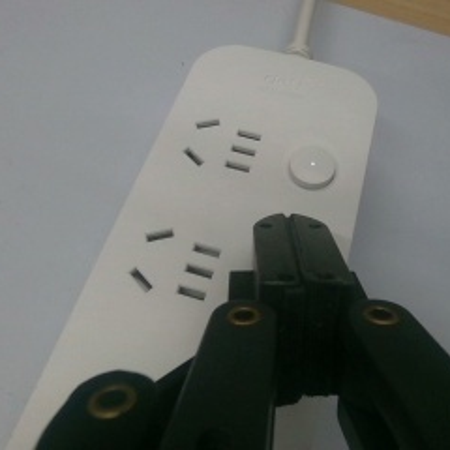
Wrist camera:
Nudge the power strip a little leftward in the picture: are the round white button at x=312, y=167 and the power strip then closer together or further apart?
further apart
If I crop a thin strip at a time from the left side, which of the round white button at x=312, y=167 or the power strip stays in the picture longer?
the round white button
